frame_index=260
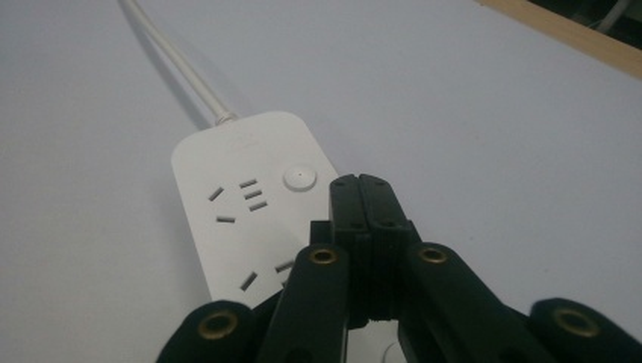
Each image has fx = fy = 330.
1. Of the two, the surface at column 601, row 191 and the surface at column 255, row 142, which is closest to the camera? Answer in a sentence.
Of the two, the surface at column 601, row 191 and the surface at column 255, row 142, the one nearest the camera is the surface at column 255, row 142.
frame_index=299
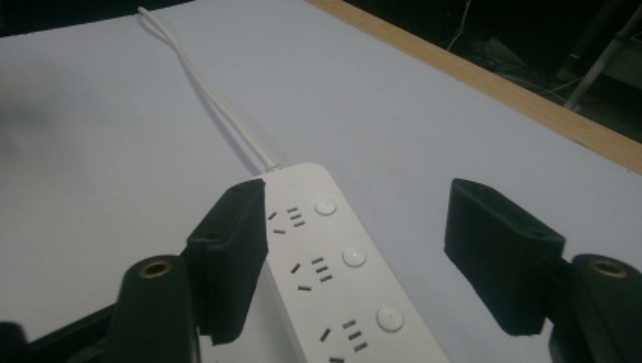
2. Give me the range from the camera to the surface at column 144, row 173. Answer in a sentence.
From the lens, the surface at column 144, row 173 is about 28.0 centimeters away.
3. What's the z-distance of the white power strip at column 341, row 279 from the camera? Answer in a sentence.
The camera's distance to the white power strip at column 341, row 279 comes out to 19.6 centimeters.
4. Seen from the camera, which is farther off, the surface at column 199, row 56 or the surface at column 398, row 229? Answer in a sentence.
Between the surface at column 199, row 56 and the surface at column 398, row 229, the one lying at greater depth is the surface at column 199, row 56.
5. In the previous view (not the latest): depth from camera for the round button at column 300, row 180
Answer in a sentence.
The camera is separated from the round button at column 300, row 180 by 14.6 centimeters.
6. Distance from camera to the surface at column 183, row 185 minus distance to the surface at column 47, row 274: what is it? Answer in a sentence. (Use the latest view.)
The distance from the camera to the surface at column 183, row 185 exceeds that to the surface at column 47, row 274 by 5.9 centimeters.
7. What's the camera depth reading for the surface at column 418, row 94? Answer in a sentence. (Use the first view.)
Judging by eye, the surface at column 418, row 94 is 23.7 centimeters from the camera.
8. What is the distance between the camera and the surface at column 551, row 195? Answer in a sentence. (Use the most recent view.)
In camera coordinates, the surface at column 551, row 195 has a depth of 29.9 centimeters.
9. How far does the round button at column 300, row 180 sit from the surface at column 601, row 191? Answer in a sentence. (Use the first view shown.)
The surface at column 601, row 191 and the round button at column 300, row 180 are 18.7 centimeters apart.
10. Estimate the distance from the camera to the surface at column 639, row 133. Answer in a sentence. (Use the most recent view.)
The range from the camera to the surface at column 639, row 133 is 147.9 centimeters.
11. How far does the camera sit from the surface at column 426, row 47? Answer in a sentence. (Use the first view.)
From the lens, the surface at column 426, row 47 is about 27.3 centimeters away.
